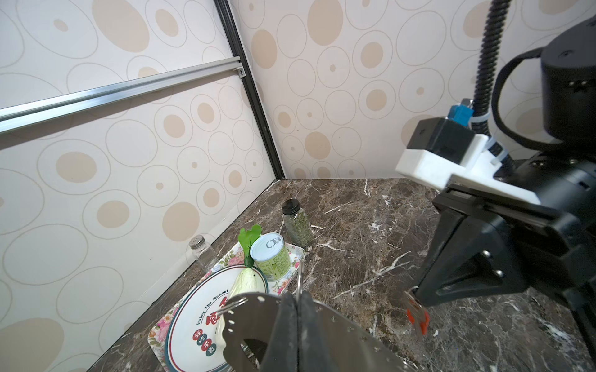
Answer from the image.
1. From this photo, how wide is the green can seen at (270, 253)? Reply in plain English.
For the green can seen at (270, 253), the width is 0.069 m.
